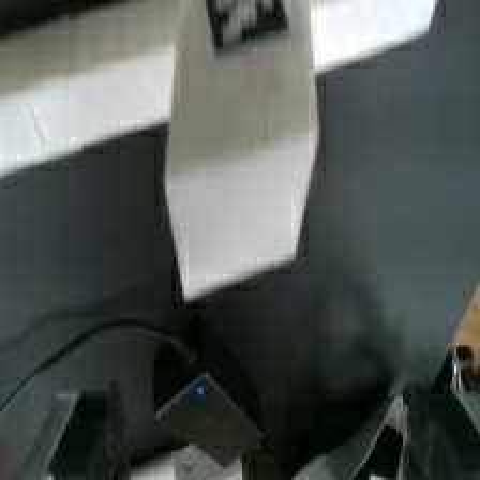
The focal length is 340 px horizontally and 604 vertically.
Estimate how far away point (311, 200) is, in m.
0.251
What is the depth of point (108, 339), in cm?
26.6
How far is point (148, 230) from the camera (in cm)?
22.7
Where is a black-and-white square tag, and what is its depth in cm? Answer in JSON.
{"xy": [234, 24], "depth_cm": 9.2}
